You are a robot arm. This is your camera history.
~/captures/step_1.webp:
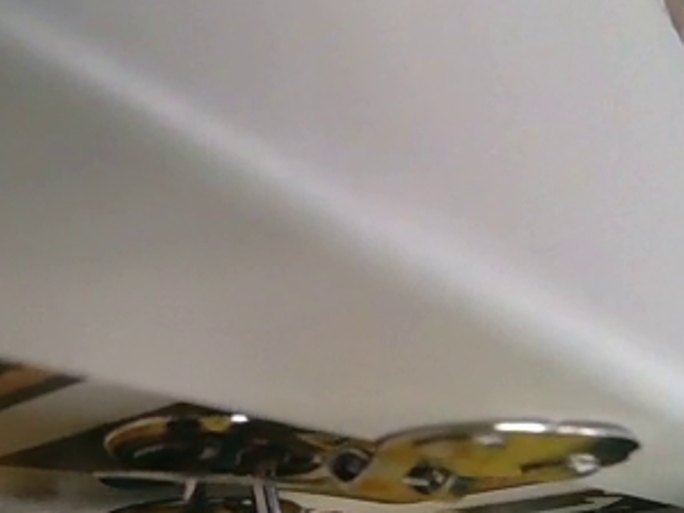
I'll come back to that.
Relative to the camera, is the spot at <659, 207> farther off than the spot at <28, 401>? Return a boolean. True
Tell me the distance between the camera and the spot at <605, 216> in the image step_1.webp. About 7.5 centimetres
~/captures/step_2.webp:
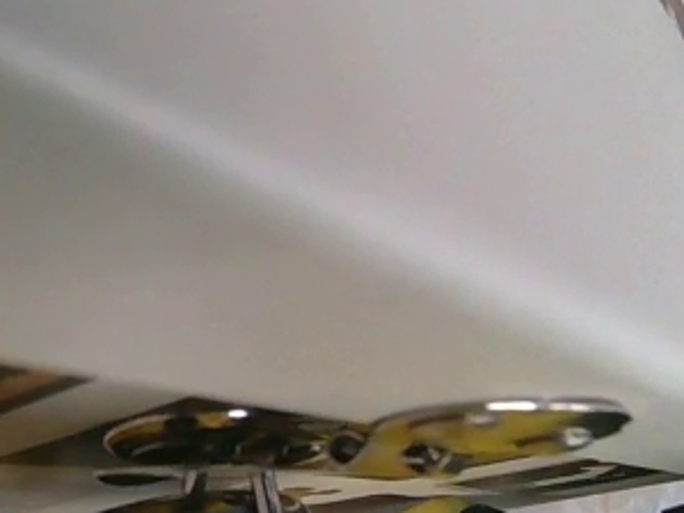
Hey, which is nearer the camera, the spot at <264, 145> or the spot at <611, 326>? The spot at <264, 145>
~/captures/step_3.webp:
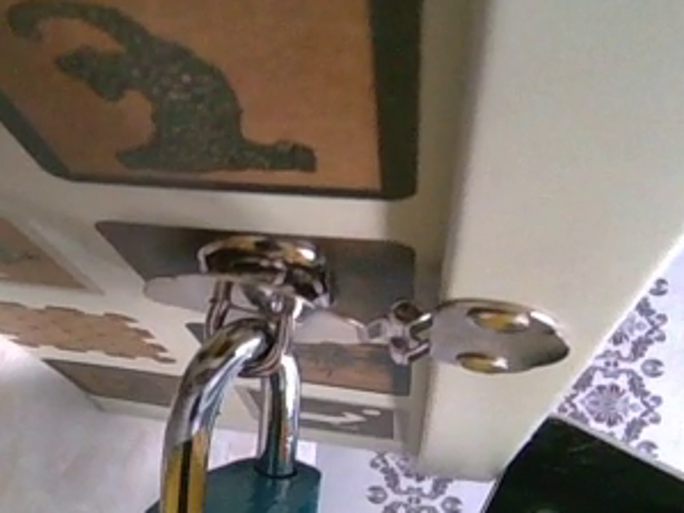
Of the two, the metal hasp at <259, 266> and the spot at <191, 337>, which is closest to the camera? The metal hasp at <259, 266>
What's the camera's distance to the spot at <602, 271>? About 7.1 centimetres
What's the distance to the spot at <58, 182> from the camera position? About 7.4 centimetres
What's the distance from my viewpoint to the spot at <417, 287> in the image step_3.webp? About 8.3 centimetres
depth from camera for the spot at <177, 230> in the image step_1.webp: About 4.5 centimetres
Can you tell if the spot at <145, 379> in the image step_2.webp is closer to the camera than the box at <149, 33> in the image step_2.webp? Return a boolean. False
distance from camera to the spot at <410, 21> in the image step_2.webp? About 5.5 centimetres
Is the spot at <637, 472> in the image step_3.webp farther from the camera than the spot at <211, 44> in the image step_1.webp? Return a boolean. True
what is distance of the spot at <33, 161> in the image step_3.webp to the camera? About 7.0 centimetres
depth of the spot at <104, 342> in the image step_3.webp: About 12.7 centimetres
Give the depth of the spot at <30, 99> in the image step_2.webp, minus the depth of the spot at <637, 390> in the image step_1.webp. -4.1 centimetres
